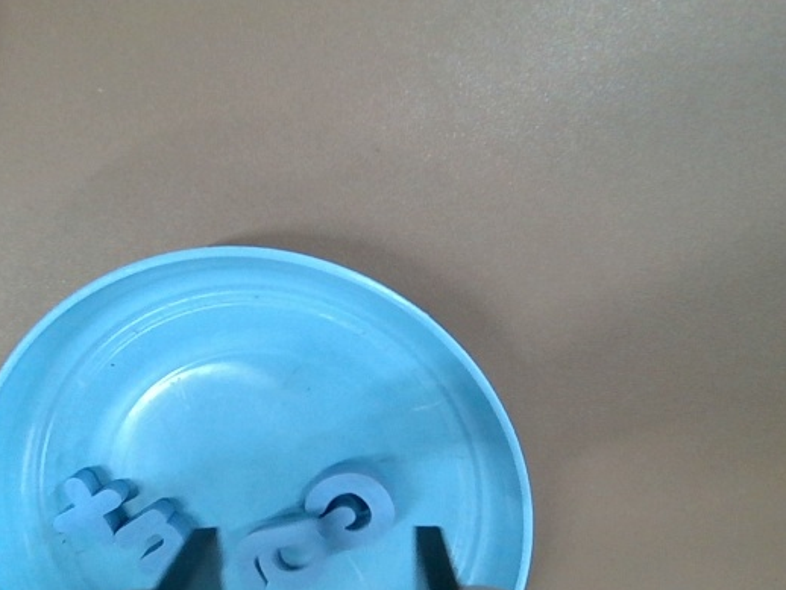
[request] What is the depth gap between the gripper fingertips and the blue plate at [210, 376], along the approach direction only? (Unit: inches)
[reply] about 2.2 inches
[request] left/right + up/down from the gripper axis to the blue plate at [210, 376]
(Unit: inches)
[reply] left: 1.6 inches, up: 1.6 inches
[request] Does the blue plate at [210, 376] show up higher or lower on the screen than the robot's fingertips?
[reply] higher
